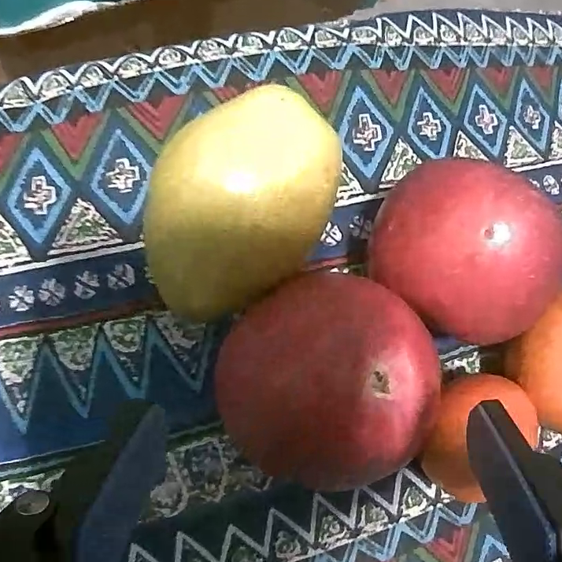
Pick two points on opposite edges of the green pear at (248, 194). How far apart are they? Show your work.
Real size ≈ 7.2 cm
Opposite edges: (147, 256), (338, 140)
Size in pixels = √((338 - 147)² + (256 - 140)²) = 223 px
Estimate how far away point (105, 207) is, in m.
0.18
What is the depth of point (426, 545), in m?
0.17
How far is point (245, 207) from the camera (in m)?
0.14
